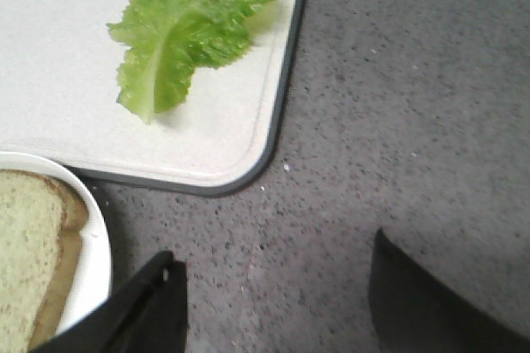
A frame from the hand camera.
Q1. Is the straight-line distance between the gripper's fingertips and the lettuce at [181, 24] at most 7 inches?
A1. No.

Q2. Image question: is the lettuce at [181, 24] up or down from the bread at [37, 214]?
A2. up

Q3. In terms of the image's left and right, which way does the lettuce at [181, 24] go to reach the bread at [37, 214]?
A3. left

